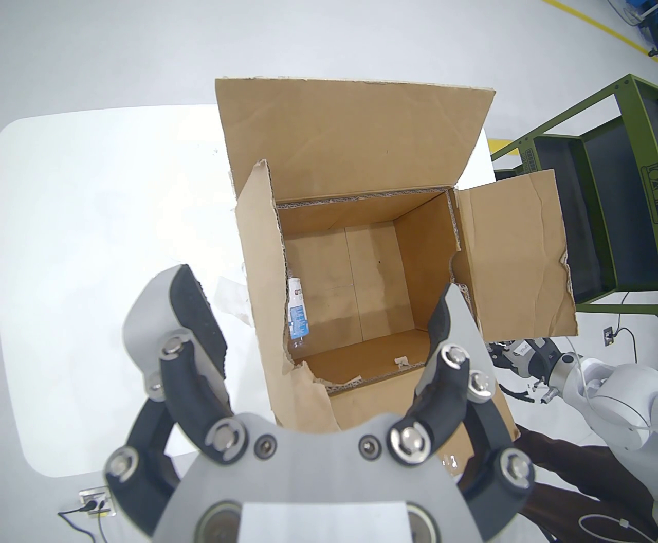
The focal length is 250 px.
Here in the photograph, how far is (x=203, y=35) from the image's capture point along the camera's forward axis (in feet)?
3.44

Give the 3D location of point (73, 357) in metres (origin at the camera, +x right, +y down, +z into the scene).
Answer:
(-0.382, 0.131, 0.355)

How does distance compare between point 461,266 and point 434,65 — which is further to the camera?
point 434,65

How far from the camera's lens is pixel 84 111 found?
1.238ft

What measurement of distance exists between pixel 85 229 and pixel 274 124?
1.215 ft

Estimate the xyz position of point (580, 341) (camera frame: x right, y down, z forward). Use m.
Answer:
(1.705, 0.449, 1.482)

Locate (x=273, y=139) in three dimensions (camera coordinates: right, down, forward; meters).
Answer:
(-0.044, -0.128, 0.232)

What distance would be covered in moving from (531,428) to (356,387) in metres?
1.71

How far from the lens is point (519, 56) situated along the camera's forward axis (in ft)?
5.17

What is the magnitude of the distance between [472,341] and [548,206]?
356 millimetres

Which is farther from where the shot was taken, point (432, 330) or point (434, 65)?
point (434, 65)

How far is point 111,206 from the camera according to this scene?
38.2 cm

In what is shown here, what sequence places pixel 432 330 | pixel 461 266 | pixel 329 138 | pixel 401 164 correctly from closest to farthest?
pixel 432 330
pixel 329 138
pixel 401 164
pixel 461 266

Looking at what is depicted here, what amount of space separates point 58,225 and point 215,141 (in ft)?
0.94

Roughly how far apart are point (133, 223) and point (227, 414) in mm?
443

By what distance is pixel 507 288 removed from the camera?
339 mm

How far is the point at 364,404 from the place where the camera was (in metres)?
0.28

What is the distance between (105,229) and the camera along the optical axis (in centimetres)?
37.8

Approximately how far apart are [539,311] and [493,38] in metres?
2.23

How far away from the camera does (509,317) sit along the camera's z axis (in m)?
0.34

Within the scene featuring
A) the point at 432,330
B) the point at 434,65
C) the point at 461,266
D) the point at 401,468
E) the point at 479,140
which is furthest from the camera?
the point at 434,65

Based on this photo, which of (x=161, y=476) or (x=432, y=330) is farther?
(x=432, y=330)

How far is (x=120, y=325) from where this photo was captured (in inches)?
14.75
